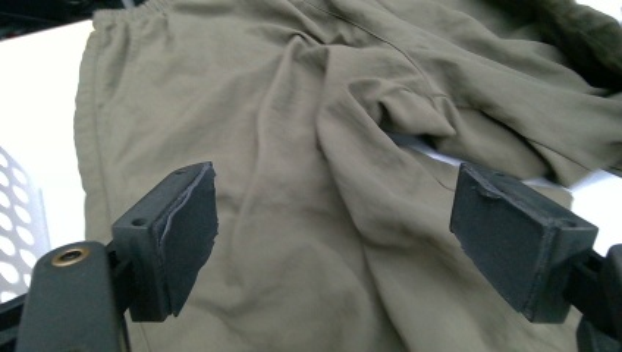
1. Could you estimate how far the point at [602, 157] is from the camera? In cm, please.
21.6 centimeters
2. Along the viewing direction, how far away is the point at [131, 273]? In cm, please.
6.6 centimeters
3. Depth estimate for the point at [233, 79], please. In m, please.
0.258 meters
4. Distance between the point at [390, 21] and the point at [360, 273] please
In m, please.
0.213 meters
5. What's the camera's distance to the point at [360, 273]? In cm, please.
17.7 centimeters
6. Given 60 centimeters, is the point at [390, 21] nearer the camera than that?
yes
